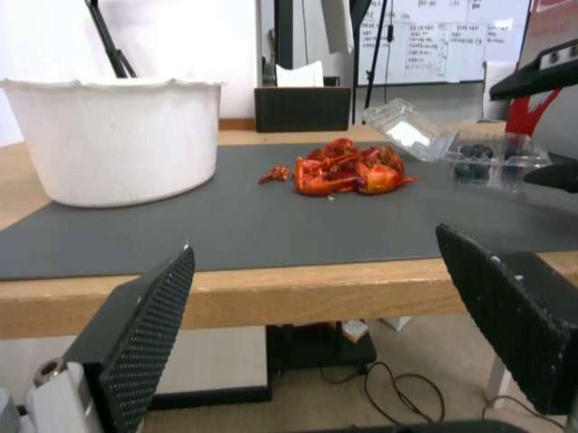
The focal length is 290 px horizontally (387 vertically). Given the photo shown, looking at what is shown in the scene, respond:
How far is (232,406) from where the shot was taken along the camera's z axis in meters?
1.039

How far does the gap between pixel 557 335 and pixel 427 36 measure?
9.325ft

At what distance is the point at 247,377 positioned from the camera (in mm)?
1046

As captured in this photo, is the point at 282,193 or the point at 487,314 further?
the point at 282,193

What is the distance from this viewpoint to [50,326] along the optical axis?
0.182m

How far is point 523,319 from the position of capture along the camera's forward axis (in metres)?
0.075

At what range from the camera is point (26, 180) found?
0.375 metres

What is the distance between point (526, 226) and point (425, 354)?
113.3cm

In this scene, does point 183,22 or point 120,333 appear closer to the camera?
point 120,333

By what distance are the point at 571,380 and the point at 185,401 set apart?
1.153 meters

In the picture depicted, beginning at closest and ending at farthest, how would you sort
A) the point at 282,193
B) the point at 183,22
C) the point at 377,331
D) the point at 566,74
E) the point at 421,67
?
1. the point at 566,74
2. the point at 282,193
3. the point at 183,22
4. the point at 377,331
5. the point at 421,67

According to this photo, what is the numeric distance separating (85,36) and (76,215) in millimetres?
621

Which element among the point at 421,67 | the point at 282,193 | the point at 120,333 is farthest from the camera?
the point at 421,67

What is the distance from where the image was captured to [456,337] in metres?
1.312

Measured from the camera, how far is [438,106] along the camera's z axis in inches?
105.32

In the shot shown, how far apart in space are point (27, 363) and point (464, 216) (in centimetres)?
123.5

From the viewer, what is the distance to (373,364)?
1.179 meters

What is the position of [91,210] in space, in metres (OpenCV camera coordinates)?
(-0.194, -0.008, 0.286)

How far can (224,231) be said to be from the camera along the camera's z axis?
0.246 metres

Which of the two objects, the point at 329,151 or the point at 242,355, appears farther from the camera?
the point at 242,355

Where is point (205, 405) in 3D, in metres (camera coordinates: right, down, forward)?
(-0.296, 0.495, 1.040)

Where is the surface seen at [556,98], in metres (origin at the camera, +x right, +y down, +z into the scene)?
(0.429, -0.147, 0.460)

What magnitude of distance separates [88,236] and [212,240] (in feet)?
0.350
